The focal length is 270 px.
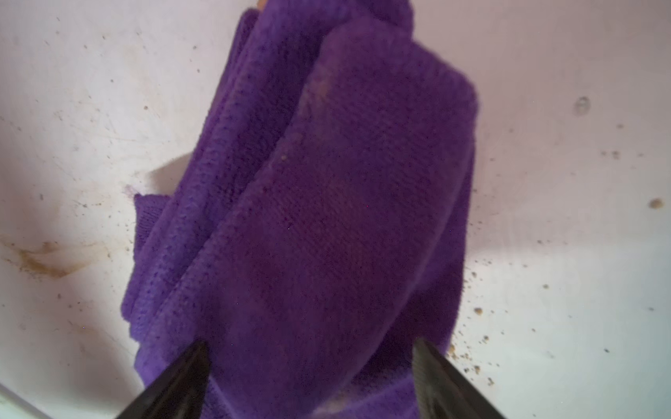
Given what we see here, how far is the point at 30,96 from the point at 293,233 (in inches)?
6.80

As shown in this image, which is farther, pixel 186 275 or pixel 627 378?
pixel 627 378

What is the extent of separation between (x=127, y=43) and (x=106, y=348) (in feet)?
0.623

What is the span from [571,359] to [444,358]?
111 mm

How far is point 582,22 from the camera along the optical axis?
104 mm

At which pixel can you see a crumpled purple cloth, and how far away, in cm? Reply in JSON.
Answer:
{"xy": [316, 174], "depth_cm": 8.5}

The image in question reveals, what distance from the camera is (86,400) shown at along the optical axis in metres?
0.199

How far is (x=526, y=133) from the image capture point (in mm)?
117

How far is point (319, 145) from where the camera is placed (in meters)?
0.083

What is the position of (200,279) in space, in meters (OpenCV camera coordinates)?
(-0.047, 0.022, 0.088)

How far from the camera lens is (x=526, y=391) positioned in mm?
153

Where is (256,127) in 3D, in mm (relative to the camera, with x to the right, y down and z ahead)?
(-27, -26, 87)

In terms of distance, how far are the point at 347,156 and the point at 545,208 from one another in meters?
0.099

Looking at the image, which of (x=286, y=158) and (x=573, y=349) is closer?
(x=286, y=158)

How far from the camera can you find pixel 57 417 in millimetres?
210

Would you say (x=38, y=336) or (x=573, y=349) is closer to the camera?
(x=573, y=349)

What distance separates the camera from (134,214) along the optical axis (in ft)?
0.476

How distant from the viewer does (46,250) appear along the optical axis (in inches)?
6.32
